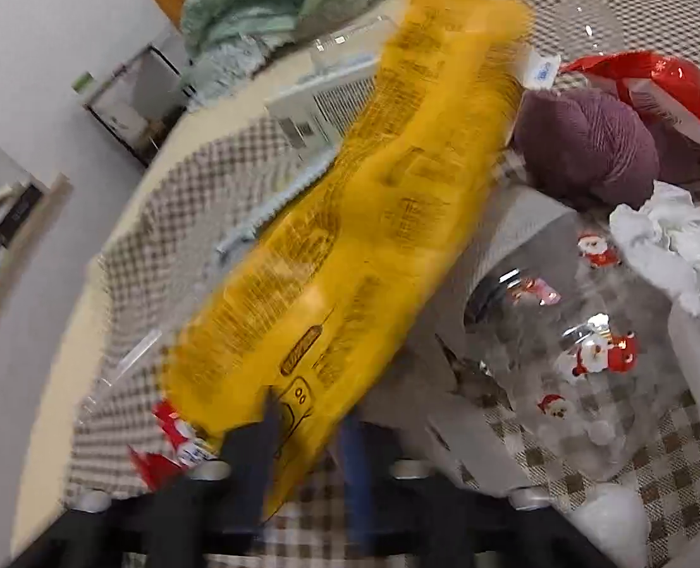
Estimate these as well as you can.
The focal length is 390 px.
Estimate the distance between the camera and the crinkly yellow plastic wrapper at 365,233. (Unit: cm) Reply in plain English.
I'd say 11.6 centimetres.
Which is closer to the camera if you compare the spot at pixel 289,567 and the spot at pixel 122,157? Reply in plain English.
The spot at pixel 289,567 is the nearer one.
What is the Euclidean distance between the spot at pixel 122,157 and the spot at pixel 45,501 (cm)? Reply in plain English.
About 158.8 centimetres.
depth from camera for the spot at pixel 152,411
(Unit: cm) Reply in plain English.
Approximately 25.6 centimetres.
Is it the spot at pixel 322,520 or the spot at pixel 45,501 that's farther from the camera? Reply in plain English.
It would be the spot at pixel 45,501.
Estimate how far from the lens the spot at pixel 245,565 is. (Unit: cm) Reply in plain English.
That's 14.8 centimetres.
Tell me the distance between the spot at pixel 461,67 and the spot at pixel 322,520. (Unit: cm) Reply in plain English.
Just about 18.3 centimetres.
